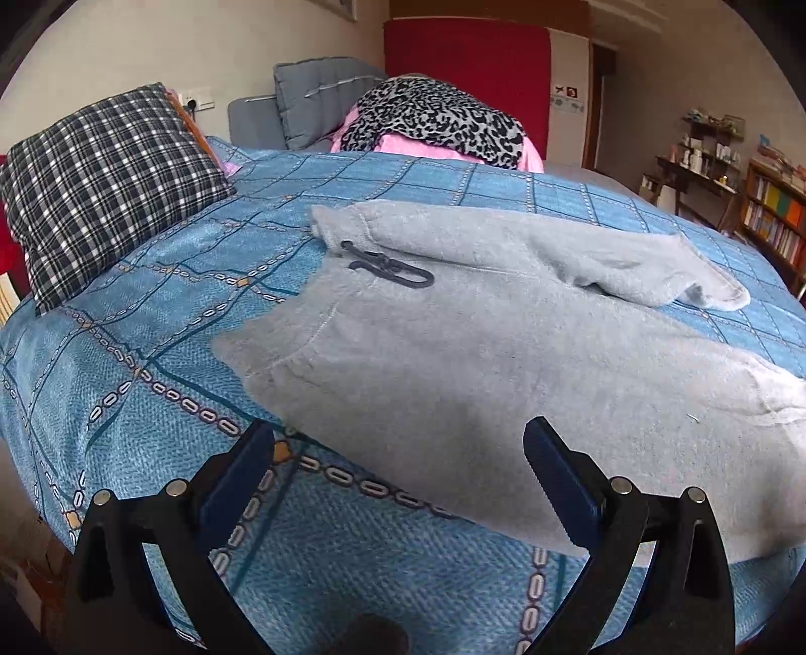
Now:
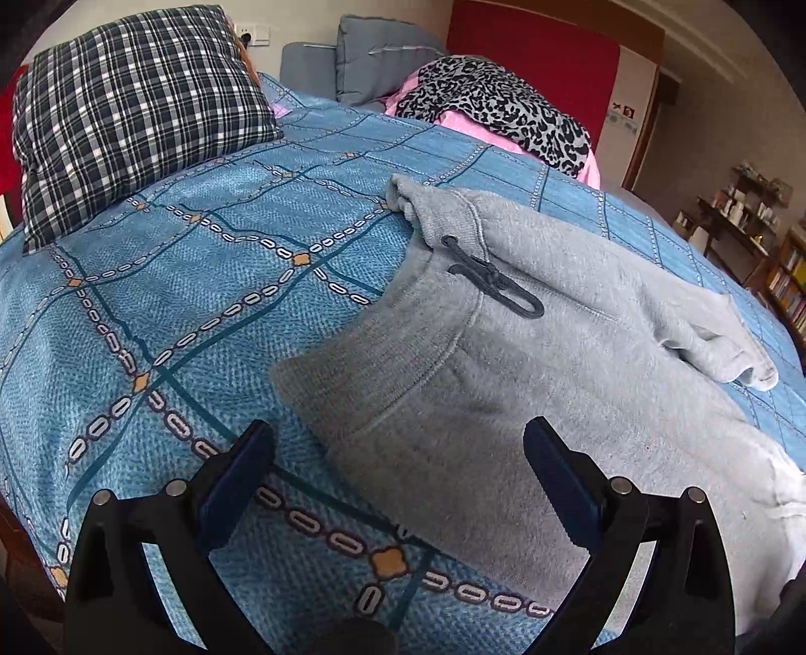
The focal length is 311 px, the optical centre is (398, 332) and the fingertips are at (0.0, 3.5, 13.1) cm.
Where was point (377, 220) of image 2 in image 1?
[303, 244]
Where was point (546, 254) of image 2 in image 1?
[421, 233]
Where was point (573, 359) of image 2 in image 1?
[458, 310]
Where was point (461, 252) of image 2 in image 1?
[357, 251]
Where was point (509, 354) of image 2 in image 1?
[389, 313]
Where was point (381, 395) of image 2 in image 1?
[279, 348]
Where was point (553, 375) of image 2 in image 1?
[431, 323]
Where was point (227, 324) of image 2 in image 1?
[191, 329]
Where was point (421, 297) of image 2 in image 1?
[317, 287]
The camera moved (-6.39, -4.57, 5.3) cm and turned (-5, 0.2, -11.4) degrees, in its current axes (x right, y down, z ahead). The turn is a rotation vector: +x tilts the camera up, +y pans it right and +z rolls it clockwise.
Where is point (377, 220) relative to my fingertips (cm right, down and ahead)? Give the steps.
In image 1: (303, 244)
Lens distortion: too large to triangulate
Depth by eye ≈ 25.7 cm
Right of the camera ≈ -1.8 cm
Down from the camera ≈ -9.7 cm
Offset = (right, down, depth) - fingertips = (-1.8, -9.7, 25.7) - (0.0, 3.5, 13.1) = (-1.8, -13.2, 12.6) cm
Would closing now pinch that exact spot? no
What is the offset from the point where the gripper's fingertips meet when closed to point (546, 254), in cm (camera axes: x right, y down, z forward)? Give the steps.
In image 1: (421, 233)
Lens distortion: too large to triangulate
Depth by eye ≈ 19.2 cm
Right of the camera ≈ 10.2 cm
Down from the camera ≈ -5.4 cm
Offset = (right, down, depth) - fingertips = (10.2, -5.4, 19.2) - (0.0, 3.5, 13.1) = (10.2, -8.9, 6.1) cm
Would closing now pinch that exact spot? no
